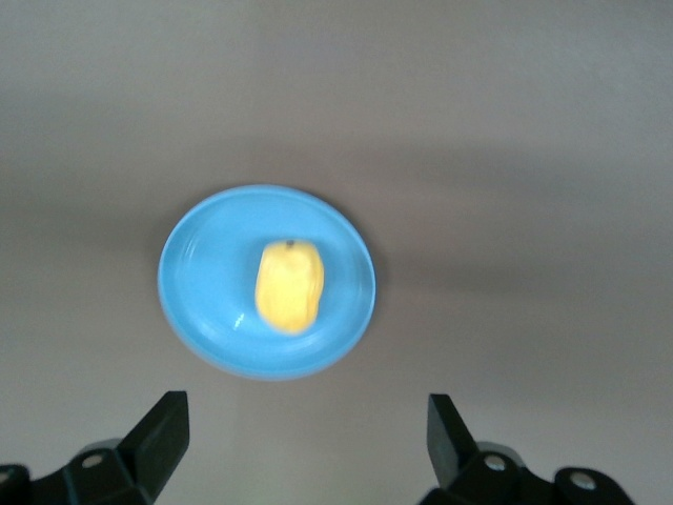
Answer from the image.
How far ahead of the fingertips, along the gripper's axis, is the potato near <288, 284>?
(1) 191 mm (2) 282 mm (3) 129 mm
1
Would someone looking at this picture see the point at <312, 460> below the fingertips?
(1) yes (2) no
1
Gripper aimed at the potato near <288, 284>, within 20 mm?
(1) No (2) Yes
1
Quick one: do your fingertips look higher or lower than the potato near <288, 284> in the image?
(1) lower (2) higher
1
